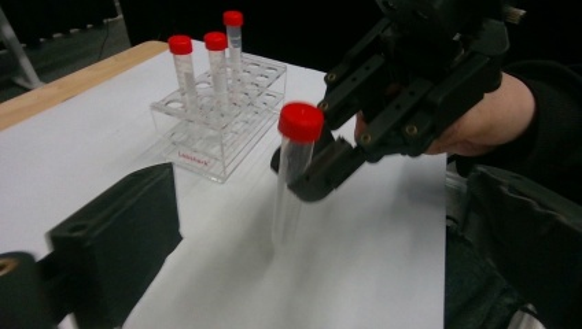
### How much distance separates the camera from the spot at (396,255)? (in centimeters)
26.8

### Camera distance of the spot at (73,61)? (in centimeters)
174.4

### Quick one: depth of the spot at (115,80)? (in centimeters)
45.6

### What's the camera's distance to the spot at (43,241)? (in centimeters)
25.1

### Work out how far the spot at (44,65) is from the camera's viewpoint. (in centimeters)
168.3

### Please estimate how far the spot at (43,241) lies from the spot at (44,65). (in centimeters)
196.9

